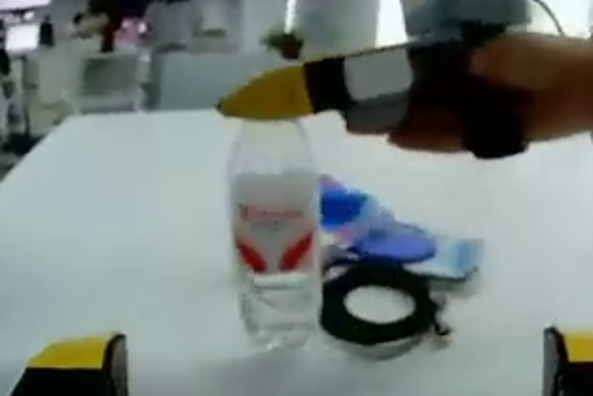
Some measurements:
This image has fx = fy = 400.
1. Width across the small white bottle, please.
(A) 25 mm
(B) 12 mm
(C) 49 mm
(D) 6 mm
(C) 49 mm
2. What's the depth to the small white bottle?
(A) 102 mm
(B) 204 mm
(B) 204 mm
